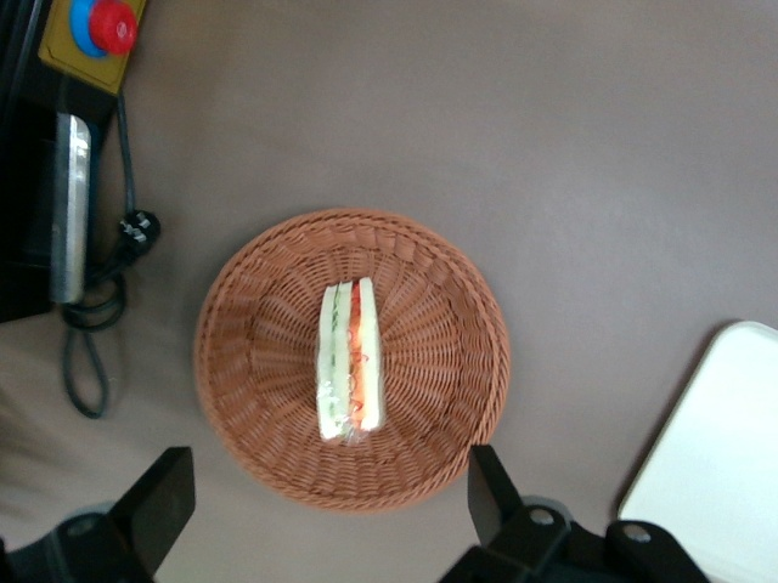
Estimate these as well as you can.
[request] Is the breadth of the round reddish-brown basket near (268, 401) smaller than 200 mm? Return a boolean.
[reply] false
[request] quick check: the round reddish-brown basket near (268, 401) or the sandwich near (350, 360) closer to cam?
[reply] the sandwich
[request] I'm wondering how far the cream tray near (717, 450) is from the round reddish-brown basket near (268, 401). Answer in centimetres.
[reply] 47.3 cm
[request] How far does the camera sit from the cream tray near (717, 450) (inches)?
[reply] 19.4 in
